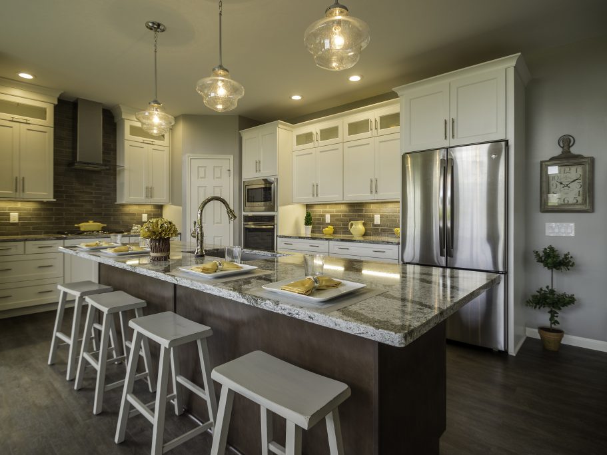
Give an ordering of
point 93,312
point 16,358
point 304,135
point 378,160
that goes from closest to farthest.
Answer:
1. point 93,312
2. point 16,358
3. point 378,160
4. point 304,135

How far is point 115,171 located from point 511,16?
17.3 feet

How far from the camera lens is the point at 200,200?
5.24 metres

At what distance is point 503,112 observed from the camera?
2897 mm

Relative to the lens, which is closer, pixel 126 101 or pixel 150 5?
pixel 150 5

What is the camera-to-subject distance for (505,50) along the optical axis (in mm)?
3222

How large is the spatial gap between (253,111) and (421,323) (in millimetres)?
4770

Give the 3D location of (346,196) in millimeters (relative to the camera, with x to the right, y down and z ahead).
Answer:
(560, -406, 4407)

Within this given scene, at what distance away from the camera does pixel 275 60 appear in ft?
11.4

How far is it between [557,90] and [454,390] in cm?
283

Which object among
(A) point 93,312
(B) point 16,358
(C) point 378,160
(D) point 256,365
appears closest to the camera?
(D) point 256,365

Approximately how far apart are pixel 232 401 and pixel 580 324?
3359mm

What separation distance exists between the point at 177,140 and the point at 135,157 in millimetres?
678

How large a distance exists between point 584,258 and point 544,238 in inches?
13.2

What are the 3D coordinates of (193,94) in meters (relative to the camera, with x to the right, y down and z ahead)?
(-1.43, -1.74, 4.40)

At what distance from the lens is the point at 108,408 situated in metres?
2.02

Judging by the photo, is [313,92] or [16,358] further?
[313,92]

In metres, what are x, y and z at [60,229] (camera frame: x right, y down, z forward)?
(-3.40, 0.03, 4.71)

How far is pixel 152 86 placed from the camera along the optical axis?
4167 mm

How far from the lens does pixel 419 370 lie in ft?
4.51

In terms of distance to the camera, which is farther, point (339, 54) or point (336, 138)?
point (336, 138)

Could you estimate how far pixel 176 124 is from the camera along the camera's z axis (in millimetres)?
5334

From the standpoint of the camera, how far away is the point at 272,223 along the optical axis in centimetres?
486
